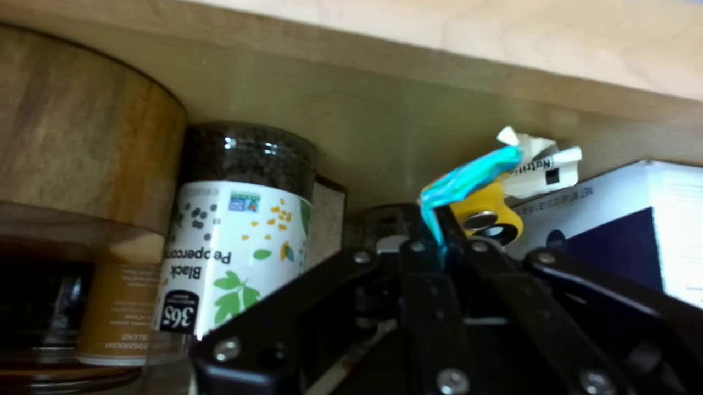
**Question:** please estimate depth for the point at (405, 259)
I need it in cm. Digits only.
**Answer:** 12.1

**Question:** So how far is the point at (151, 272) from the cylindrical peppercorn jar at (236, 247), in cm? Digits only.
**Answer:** 5.3

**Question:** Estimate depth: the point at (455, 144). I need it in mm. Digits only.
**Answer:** 190

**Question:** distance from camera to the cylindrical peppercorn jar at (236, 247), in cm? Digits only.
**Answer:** 17.0

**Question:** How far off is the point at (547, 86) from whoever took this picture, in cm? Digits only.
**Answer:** 13.1

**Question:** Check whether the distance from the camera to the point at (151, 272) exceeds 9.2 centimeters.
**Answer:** Yes

